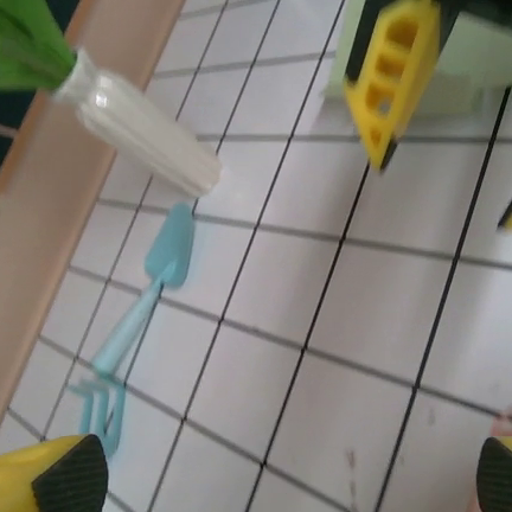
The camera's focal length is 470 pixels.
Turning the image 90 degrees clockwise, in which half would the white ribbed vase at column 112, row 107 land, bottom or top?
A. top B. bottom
A

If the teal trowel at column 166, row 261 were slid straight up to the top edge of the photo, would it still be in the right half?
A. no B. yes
A

